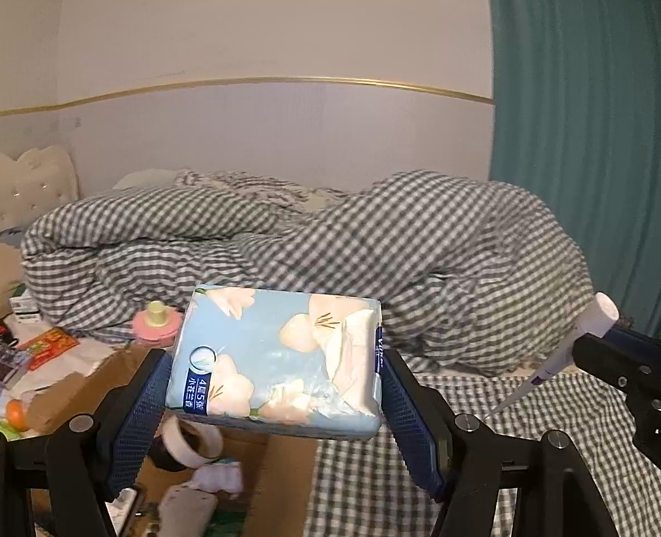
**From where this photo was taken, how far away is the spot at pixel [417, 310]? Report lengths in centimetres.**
58.5 centimetres, roughly.

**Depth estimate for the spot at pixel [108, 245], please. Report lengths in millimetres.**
About 586 millimetres from the camera.

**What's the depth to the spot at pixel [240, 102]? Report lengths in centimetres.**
Looks like 126.7 centimetres.

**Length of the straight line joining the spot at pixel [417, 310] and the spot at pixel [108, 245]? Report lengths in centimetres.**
It comes to 60.1 centimetres.

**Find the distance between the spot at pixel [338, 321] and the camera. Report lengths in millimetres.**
It's roughly 120 millimetres from the lens.

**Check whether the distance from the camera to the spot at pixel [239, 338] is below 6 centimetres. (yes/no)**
No.

